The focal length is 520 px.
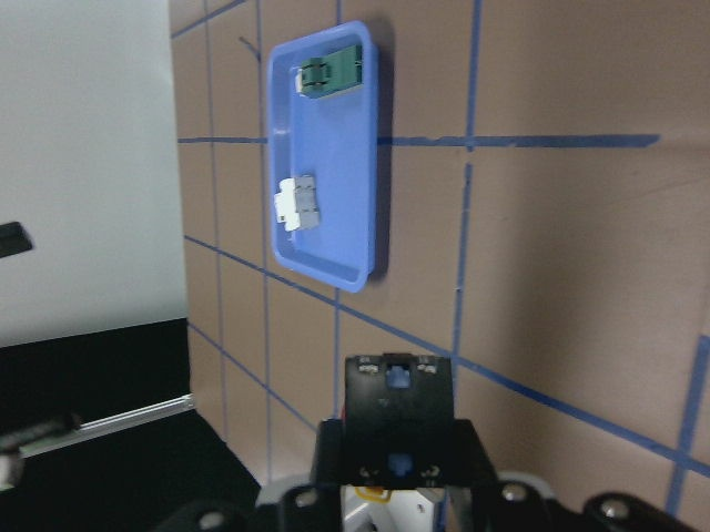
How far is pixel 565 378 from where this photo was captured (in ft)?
1.51

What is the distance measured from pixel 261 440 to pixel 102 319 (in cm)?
63.5

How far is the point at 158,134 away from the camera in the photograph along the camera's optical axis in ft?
4.10

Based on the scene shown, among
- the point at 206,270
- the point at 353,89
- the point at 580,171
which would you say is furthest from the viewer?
the point at 206,270

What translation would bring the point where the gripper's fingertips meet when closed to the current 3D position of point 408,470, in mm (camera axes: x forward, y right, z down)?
(-20, 2, -2)

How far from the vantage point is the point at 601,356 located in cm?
43.1

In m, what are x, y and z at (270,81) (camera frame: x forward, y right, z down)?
(0.738, -0.124, -0.264)

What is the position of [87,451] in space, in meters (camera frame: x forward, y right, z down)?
(1.203, -0.632, 0.435)

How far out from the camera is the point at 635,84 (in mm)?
384

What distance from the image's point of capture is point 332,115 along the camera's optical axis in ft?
2.19

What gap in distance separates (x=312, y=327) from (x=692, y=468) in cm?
50.7

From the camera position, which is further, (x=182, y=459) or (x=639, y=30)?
(x=182, y=459)

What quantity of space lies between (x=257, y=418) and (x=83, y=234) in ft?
2.16

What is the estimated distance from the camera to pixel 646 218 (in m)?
0.39

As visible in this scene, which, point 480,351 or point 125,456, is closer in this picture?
point 480,351

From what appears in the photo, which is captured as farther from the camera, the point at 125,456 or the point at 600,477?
the point at 125,456

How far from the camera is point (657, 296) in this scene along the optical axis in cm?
39.2

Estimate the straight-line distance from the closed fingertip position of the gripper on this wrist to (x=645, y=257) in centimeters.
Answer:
32.0

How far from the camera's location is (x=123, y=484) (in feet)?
3.83

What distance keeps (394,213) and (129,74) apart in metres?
0.90

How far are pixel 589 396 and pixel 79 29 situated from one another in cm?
121.4

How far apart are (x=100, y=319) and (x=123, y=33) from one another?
0.70m

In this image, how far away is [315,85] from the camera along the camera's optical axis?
0.64 metres

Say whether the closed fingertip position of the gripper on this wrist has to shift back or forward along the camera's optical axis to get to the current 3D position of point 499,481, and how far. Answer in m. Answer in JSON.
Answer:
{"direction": "back", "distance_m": 0.043}

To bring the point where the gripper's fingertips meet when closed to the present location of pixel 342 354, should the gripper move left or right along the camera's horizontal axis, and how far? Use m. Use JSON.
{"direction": "left", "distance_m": 0.033}

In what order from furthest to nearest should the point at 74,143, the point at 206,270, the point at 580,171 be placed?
the point at 74,143 → the point at 206,270 → the point at 580,171

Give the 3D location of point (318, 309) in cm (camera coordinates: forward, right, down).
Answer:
(75.3, -5.6, 6.4)
